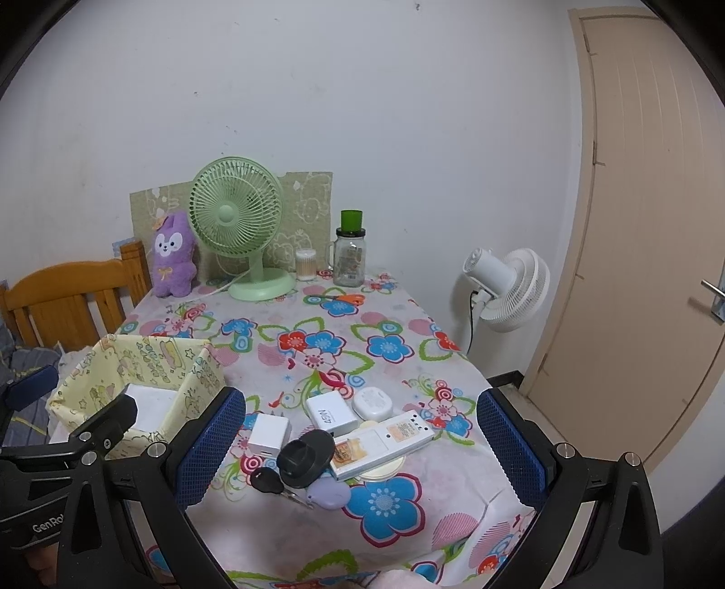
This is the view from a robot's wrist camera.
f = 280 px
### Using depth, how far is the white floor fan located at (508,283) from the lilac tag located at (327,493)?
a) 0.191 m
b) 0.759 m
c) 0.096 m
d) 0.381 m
b

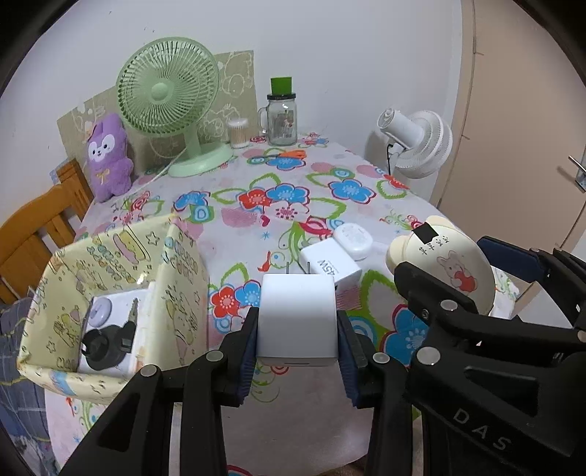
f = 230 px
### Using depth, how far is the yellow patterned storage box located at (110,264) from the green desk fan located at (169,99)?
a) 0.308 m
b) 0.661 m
a

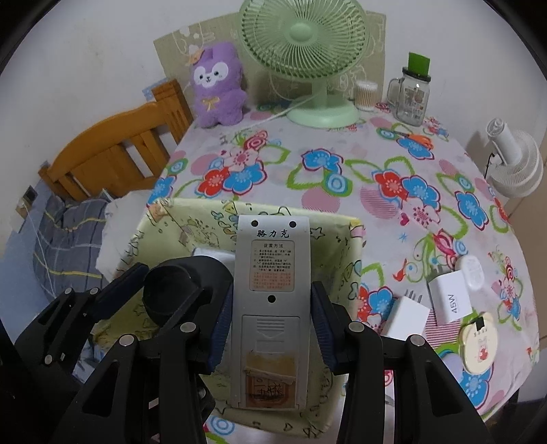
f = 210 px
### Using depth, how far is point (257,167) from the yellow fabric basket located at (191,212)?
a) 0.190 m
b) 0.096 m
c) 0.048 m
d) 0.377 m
a

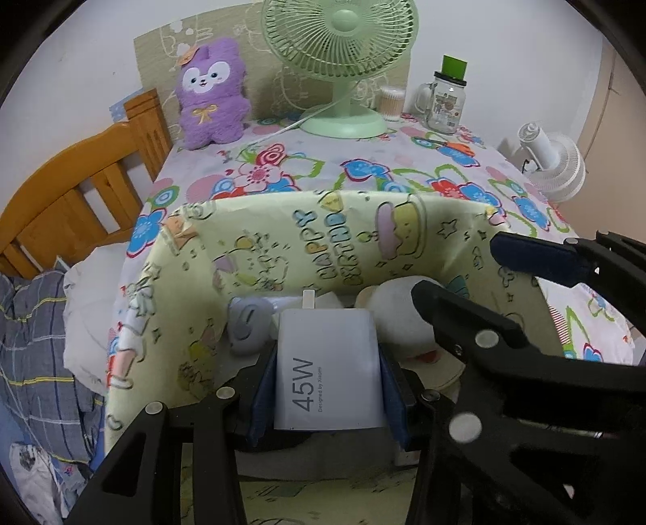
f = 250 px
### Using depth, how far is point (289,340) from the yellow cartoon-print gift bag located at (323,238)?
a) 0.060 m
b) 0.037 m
a

